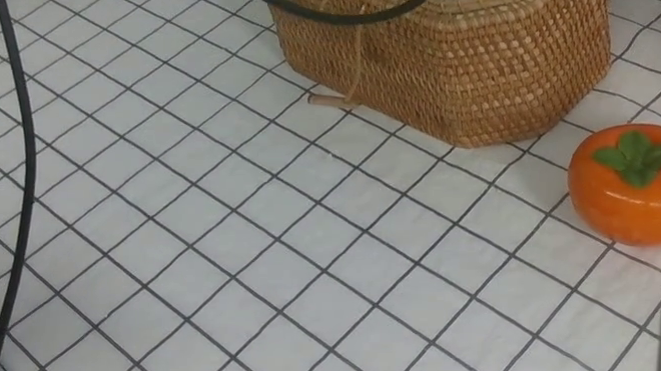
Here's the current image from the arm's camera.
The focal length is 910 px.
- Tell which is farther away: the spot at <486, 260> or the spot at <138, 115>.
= spot at <138, 115>
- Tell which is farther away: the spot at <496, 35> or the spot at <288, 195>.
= spot at <288, 195>
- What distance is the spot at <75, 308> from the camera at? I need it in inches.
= 25.7
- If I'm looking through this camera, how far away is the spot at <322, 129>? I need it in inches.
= 28.2
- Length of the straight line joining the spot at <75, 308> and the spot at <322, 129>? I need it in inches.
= 8.6
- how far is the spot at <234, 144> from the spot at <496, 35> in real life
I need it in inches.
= 9.8
